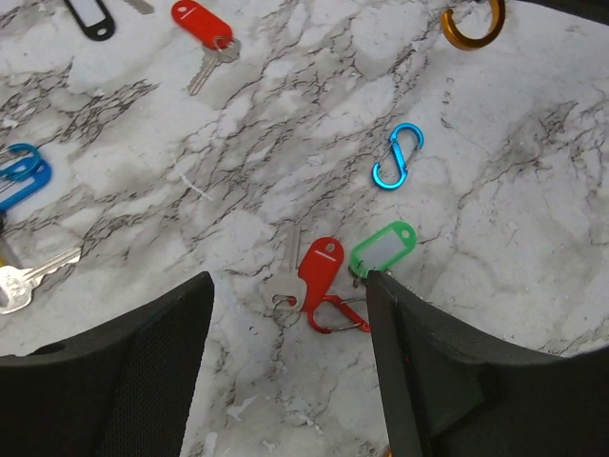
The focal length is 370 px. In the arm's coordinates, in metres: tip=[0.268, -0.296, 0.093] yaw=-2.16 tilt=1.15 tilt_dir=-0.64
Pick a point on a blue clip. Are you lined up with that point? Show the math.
Blue clip: pixel (394, 145)
Spot straight below the gripper: (281, 298)
Gap right in the picture: about 0.075 m
Gap up in the picture: about 0.102 m
Picture right, in the arm's axes = (cos(yaw), sin(yaw)) = (cos(-2.16), sin(-2.16)) = (-0.556, -0.831)
Picture up, in the arm's axes = (-sin(yaw), cos(yaw)) = (0.831, -0.556)
Move = gap right * picture right + gap up * picture up = 0.075 * (-0.556, -0.831) + 0.102 * (0.831, -0.556) = (0.043, -0.119) m
Target = tip + move = (0.268, -0.296) + (0.043, -0.119) = (0.311, -0.415) m
Length of the move = sqrt(0.043^2 + (-0.119)^2) = 0.127 m
Lined up (within 0.02 m)? 0.127 >= 0.02, so no
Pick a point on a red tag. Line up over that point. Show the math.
Red tag: pixel (320, 266)
Spot straight below the gripper: (281, 298)
Gap right in the picture: about 0.023 m
Gap up in the picture: about 0.019 m
Picture right, in the arm's axes = (cos(yaw), sin(yaw)) = (cos(-2.16), sin(-2.16)) = (-0.556, -0.831)
Picture up, in the arm's axes = (-sin(yaw), cos(yaw)) = (0.831, -0.556)
Move = gap right * picture right + gap up * picture up = 0.023 * (-0.556, -0.831) + 0.019 * (0.831, -0.556) = (0.003, -0.030) m
Target = tip + move = (0.268, -0.296) + (0.003, -0.030) = (0.271, -0.326) m
Length of the move = sqrt(0.003^2 + (-0.030)^2) = 0.030 m
Lined up already (within 0.02 m)? 0.030 >= 0.02, so no
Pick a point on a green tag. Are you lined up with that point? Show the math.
Green tag: pixel (392, 243)
Spot straight below the gripper: (281, 298)
Gap right in the picture: about 0.071 m
Gap up in the picture: about 0.036 m
Picture right, in the arm's axes = (cos(yaw), sin(yaw)) = (cos(-2.16), sin(-2.16)) = (-0.556, -0.831)
Picture up, in the arm's axes = (-sin(yaw), cos(yaw)) = (0.831, -0.556)
Move = gap right * picture right + gap up * picture up = 0.071 * (-0.556, -0.831) + 0.036 * (0.831, -0.556) = (-0.010, -0.079) m
Target = tip + move = (0.268, -0.296) + (-0.010, -0.079) = (0.258, -0.375) m
Length of the move = sqrt((-0.010)^2 + (-0.079)^2) = 0.080 m
Lined up (within 0.02 m)? 0.080 >= 0.02, so no
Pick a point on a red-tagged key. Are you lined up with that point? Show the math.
Red-tagged key: pixel (191, 16)
Spot straight below the gripper: (281, 298)
Gap right in the picture: about -0.064 m
Gap up in the picture: about 0.193 m
Picture right, in the arm's axes = (cos(yaw), sin(yaw)) = (cos(-2.16), sin(-2.16)) = (-0.556, -0.831)
Picture up, in the arm's axes = (-sin(yaw), cos(yaw)) = (0.831, -0.556)
Move = gap right * picture right + gap up * picture up = -0.064 * (-0.556, -0.831) + 0.193 * (0.831, -0.556) = (0.196, -0.054) m
Target = tip + move = (0.268, -0.296) + (0.196, -0.054) = (0.464, -0.350) m
Length of the move = sqrt(0.196^2 + (-0.054)^2) = 0.203 m
Lined up (within 0.02 m)? 0.203 >= 0.02, so no
